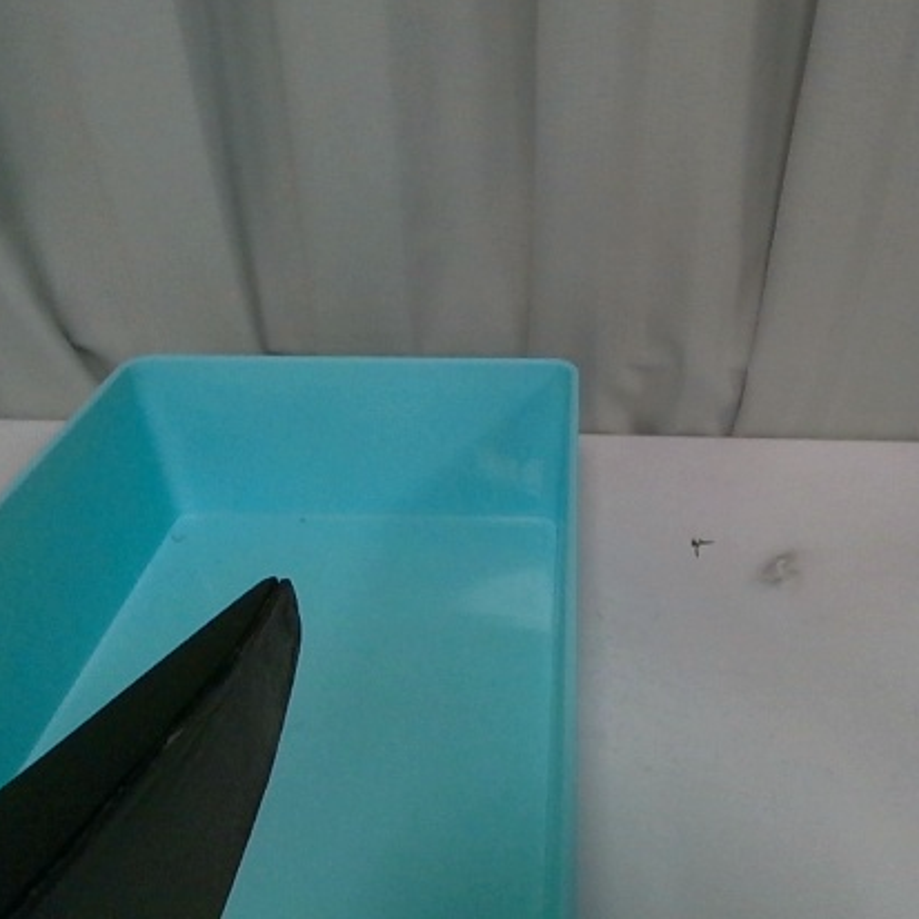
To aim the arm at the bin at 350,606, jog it 0.12 metres to the left and 0.25 metres down.
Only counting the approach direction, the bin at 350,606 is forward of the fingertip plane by 0.27 metres.
